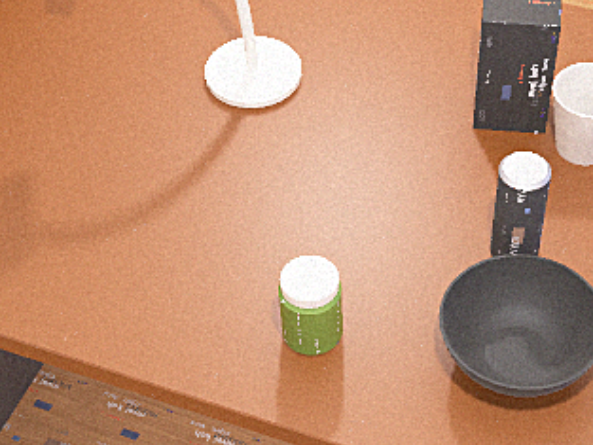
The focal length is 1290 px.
| measured depth of the bowl located at (x=523, y=324) | 4.4 feet |
| the cup located at (x=590, y=99) distance from the box located at (x=516, y=57) | 0.4 feet |
| measured distance the surface at (x=74, y=129) to the bowl located at (x=523, y=324) | 1.9 feet |
| the cup located at (x=590, y=99) z-depth | 4.9 feet |
| camera depth of the box located at (x=516, y=57) | 4.7 feet |
| depth at the surface at (x=529, y=260) | 4.3 feet |
| camera-nearest of the surface at (x=150, y=63) and the surface at (x=525, y=375) | the surface at (x=525, y=375) |
| the surface at (x=205, y=197) z-depth | 4.8 feet |
